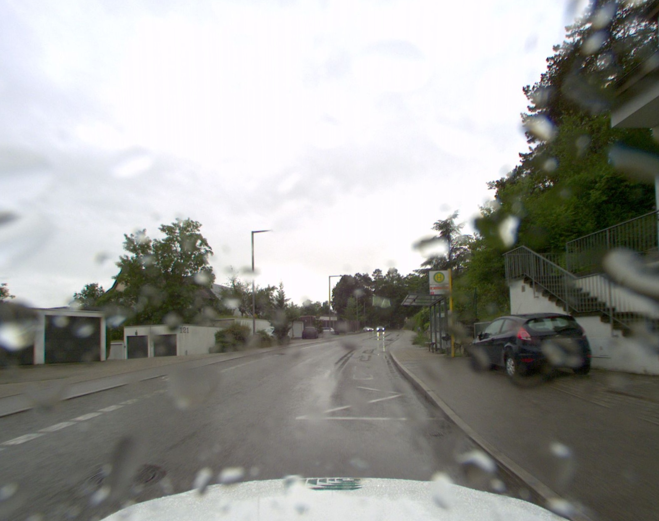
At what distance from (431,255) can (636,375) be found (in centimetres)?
5030

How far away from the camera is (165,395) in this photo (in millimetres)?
8668

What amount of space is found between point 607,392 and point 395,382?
4824mm

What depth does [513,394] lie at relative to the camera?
7482 millimetres

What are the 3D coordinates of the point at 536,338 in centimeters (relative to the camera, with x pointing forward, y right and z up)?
(869, 442, -168)

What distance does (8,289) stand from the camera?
23.8 metres

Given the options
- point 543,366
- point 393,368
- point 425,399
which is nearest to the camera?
point 425,399

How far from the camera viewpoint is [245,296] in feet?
150

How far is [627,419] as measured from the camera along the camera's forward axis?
17.7 feet

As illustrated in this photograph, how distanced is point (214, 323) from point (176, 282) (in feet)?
16.4

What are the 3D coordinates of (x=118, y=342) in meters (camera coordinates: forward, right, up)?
(31.96, -17.10, -6.54)

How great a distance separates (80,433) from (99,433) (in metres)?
0.26

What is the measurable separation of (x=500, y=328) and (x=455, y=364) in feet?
10.4

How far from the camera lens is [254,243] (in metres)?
28.5

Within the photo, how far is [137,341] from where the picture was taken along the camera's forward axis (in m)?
31.2

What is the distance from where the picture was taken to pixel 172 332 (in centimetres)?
2964

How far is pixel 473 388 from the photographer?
26.7ft

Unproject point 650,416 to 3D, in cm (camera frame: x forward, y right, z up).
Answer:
(542, 440, -211)

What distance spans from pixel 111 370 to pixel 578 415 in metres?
13.4

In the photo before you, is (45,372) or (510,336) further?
(45,372)

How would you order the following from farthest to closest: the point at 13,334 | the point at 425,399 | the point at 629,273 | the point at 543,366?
the point at 13,334, the point at 629,273, the point at 543,366, the point at 425,399

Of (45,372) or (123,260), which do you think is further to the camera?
(123,260)

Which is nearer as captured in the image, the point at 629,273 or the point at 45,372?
the point at 629,273
